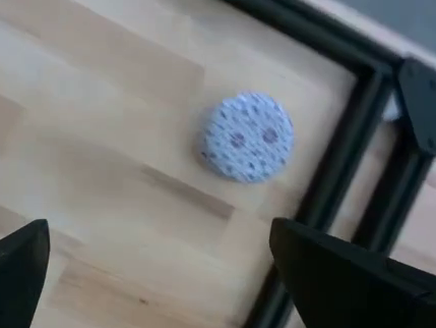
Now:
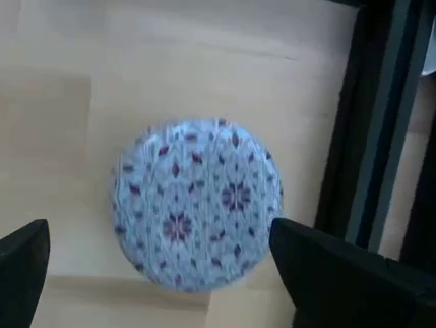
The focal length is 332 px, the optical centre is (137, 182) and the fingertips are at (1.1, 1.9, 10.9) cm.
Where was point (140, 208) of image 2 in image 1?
[223, 125]
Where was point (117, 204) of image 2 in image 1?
[212, 119]
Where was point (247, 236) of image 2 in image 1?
[270, 159]
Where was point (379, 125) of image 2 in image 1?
[352, 138]
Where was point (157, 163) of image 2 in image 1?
[236, 106]
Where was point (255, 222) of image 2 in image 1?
[277, 153]
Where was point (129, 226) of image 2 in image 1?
[215, 132]
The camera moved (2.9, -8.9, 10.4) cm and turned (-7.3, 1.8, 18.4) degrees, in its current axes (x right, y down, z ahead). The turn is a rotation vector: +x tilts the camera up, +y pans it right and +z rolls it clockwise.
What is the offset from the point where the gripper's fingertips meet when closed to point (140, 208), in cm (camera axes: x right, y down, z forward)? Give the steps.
Same point in image 1: (223, 125)
Lens distortion: small
With the camera's turn undone = (223, 125) rotated by (7.3, -1.8, -18.4) degrees = (185, 58)
Disparity in y = 58 - 208 = -150 px
Pixels from centre = 58 - 182 = -124 px
Depth = (focal length · move down - pixels from centre · move ahead) / disparity = (332 · (-8.9) - (-124) · 10.4) / (-150) = (-2954.8 - (-1289.6)) / (-150) = -1665.2 / (-150) = 11.1 cm
Right of the camera = (x - centre x) · depth / focal length = (140 - 137) · 11.1 / 332 = 0.1 cm
Down from the camera = (y - centre y) · depth / focal length = (208 - 182) · 11.1 / 332 = 0.9 cm
From the fingertips = (right, down, depth) - fingertips = (0.1, 0.9, 11.1) - (1.1, 1.9, 10.9) = (-1.0, -1.0, 0.2) cm
If I closed now, would that point be between the fingertips? maybe
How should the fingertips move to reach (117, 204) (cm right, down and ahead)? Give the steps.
Same point in image 1: (212, 119)
Lens distortion: small
With the camera's turn undone = (212, 119) rotated by (7.3, -1.8, -18.4) degrees = (173, 55)
Disparity in y = 55 - 204 = -149 px
Pixels from centre = 55 - 182 = -127 px
Depth = (focal length · move down - pixels from centre · move ahead) / disparity = (332 · (-8.9) - (-127) · 10.4) / (-149) = (-2954.8 - (-1320.8)) / (-149) = -1634 / (-149) = 11.0 cm
Right of the camera = (x - centre x) · depth / focal length = (117 - 137) · 11.0 / 332 = -0.7 cm
Down from the camera = (y - centre y) · depth / focal length = (204 - 182) · 11.0 / 332 = 0.7 cm
From the fingertips = (right, down, depth) - fingertips = (-0.7, 0.7, 11.0) - (1.1, 1.9, 10.9) = (-1.8, -1.2, 0.1) cm
If I closed now, would that point be between the fingertips? maybe
